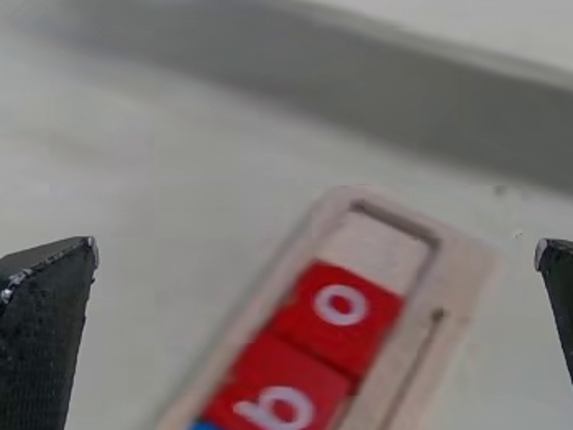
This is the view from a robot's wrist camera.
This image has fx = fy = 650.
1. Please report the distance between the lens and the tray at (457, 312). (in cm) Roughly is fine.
20 cm.
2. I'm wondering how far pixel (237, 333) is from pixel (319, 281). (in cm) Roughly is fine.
3 cm.
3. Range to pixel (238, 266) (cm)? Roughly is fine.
21 cm.
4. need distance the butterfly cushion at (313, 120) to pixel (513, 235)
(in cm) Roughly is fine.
Not in this picture.
